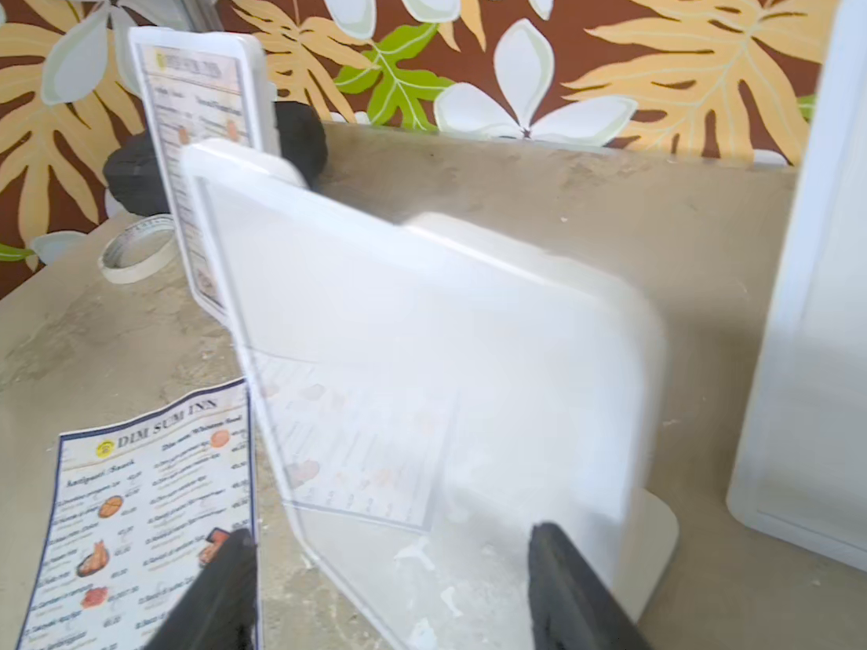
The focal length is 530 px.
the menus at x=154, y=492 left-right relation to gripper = Left
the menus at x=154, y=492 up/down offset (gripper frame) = 19.9 cm down
